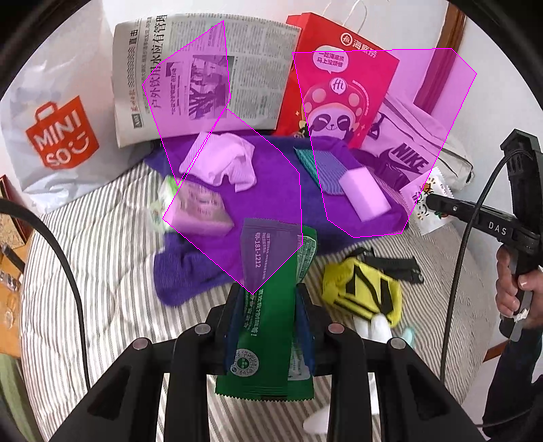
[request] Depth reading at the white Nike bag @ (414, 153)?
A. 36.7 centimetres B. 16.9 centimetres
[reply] A
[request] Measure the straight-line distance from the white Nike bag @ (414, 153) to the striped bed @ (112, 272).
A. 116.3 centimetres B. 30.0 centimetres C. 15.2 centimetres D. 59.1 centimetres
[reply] D
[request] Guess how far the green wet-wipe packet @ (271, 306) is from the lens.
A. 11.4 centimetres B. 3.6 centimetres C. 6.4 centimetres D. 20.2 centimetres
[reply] A
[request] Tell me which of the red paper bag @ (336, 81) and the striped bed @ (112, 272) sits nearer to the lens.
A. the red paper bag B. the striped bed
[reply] B
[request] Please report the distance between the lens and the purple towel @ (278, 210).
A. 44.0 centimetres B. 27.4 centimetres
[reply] B
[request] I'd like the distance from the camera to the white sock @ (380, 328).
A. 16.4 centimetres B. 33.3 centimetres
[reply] A
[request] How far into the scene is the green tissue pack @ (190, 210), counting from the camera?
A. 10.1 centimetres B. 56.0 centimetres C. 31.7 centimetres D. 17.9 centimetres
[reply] D
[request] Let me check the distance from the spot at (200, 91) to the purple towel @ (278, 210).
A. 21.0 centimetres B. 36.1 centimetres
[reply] A
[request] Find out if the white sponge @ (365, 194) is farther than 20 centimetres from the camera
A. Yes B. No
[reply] A
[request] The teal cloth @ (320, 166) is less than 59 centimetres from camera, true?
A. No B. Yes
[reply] B
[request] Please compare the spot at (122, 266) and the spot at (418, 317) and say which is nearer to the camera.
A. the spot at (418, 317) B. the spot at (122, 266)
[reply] B
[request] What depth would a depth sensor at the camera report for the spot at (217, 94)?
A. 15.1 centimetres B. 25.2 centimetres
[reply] B
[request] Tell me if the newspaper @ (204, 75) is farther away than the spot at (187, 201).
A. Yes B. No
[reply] A
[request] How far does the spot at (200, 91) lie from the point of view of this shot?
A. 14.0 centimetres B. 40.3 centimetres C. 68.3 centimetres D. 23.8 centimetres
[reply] D
